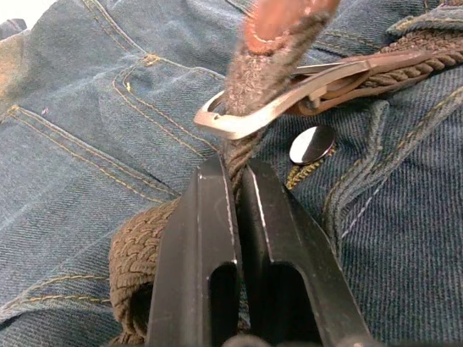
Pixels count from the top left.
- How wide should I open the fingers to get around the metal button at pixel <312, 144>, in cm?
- 1.6 centimetres
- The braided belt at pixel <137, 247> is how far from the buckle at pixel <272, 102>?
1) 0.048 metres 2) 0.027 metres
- 1
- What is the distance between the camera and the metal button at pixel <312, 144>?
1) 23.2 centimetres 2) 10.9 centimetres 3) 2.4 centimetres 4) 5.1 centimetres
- 2
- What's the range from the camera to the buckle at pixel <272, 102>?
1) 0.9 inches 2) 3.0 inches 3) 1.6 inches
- 2
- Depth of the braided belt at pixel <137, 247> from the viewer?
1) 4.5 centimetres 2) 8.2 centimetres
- 2
